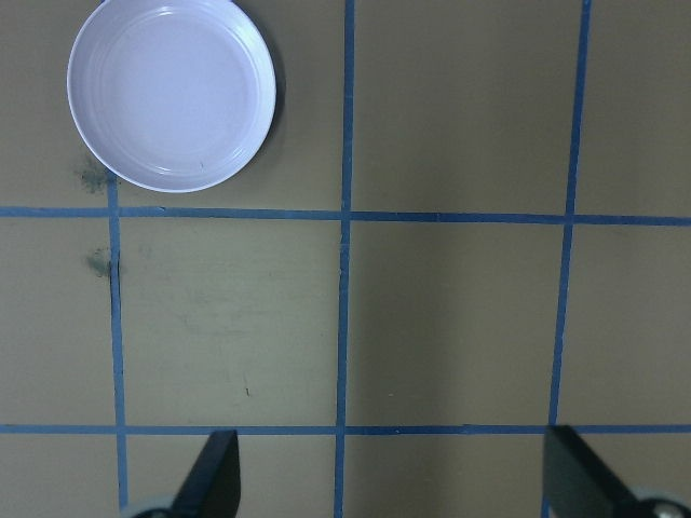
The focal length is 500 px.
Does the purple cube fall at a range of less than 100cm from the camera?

Can't see any purple cube.

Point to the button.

Not found.

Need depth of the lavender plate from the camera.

50.0cm.

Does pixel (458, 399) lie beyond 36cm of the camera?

Yes.

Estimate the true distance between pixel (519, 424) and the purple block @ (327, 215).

Not in the image.

